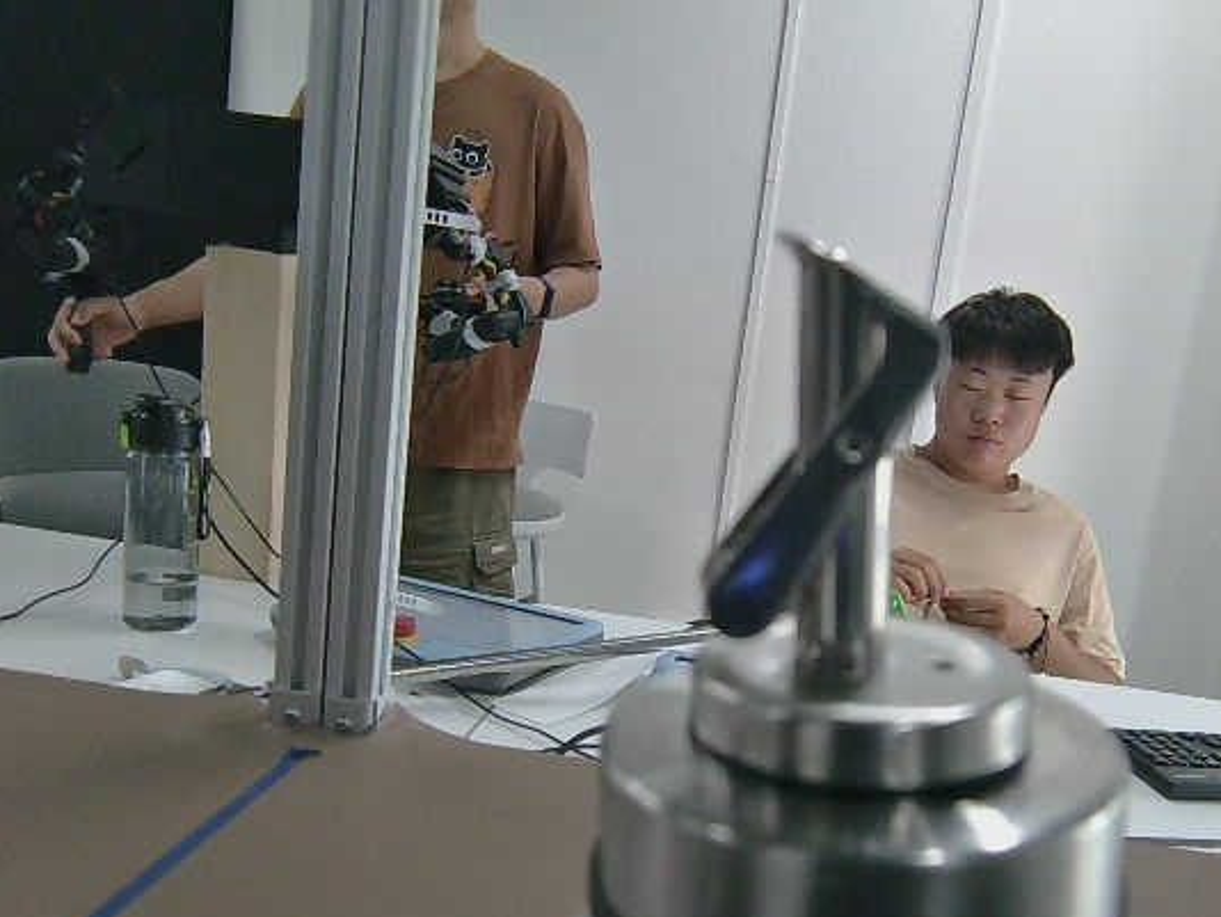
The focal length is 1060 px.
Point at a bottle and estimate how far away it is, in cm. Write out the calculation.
Location: (163, 433)
Edges: (163, 399), (163, 630)
Apparent size = 630 - 399 = 231 px
Physical size ≈ 23.8 cm
Depth = focal length · physical size / apparent size = 1060 · 23.8 / 231 = 109.2 cm
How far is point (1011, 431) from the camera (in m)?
1.602
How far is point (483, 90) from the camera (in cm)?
166.1
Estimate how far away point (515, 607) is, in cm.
122.5
